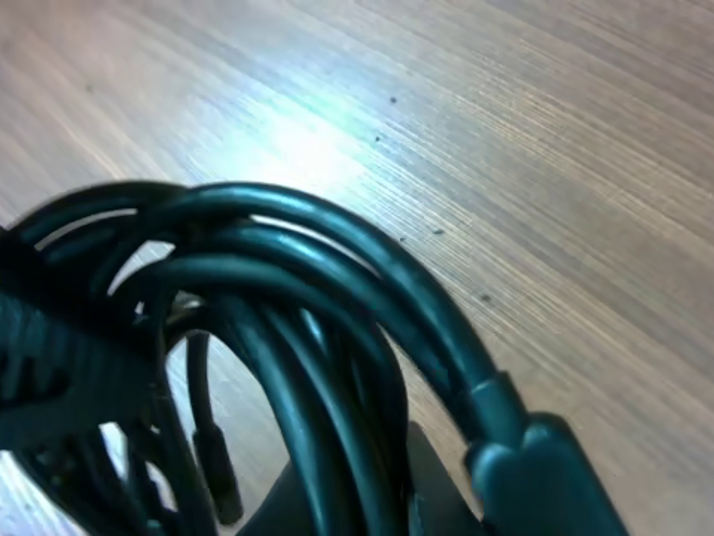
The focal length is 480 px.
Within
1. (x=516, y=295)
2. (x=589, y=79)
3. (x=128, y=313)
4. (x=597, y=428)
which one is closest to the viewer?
(x=128, y=313)

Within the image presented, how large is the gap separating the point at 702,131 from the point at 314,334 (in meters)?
0.311

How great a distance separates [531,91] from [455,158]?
6.9 centimetres

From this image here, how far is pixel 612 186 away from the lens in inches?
11.37

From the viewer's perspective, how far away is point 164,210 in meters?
0.092

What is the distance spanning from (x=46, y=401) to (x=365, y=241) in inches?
2.60

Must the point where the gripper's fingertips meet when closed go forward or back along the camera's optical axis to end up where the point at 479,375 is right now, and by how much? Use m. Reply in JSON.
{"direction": "back", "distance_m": 0.025}

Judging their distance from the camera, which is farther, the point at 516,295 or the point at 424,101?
the point at 424,101

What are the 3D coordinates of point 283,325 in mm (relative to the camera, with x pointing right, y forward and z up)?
(-13, 83, -10)

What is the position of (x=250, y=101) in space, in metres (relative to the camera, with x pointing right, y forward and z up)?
(-0.081, 0.372, 0.127)

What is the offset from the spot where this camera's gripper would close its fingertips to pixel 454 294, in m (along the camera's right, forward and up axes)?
(0.057, 0.200, 0.019)

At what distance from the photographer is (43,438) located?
92 millimetres

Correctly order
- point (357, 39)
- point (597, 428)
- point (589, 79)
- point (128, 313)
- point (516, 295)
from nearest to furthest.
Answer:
point (128, 313) < point (597, 428) < point (516, 295) < point (589, 79) < point (357, 39)

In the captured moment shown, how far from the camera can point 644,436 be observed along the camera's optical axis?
0.820 ft

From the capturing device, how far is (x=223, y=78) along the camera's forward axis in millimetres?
384

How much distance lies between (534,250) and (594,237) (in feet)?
0.116

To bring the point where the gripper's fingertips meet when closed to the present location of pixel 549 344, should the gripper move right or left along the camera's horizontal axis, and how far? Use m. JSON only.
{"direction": "right", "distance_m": 0.108}

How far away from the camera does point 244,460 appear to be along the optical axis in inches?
11.75

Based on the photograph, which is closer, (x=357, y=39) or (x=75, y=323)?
(x=75, y=323)

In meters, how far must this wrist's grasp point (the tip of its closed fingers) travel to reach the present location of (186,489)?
0.047

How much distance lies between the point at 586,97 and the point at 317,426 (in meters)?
0.311

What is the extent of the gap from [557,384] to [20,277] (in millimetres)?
256

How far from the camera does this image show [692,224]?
0.892 ft

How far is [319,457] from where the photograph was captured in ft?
0.245

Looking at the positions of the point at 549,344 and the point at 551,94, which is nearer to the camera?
the point at 549,344

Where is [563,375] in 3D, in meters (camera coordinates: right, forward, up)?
(0.116, 0.267, -0.061)

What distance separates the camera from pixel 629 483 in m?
0.246
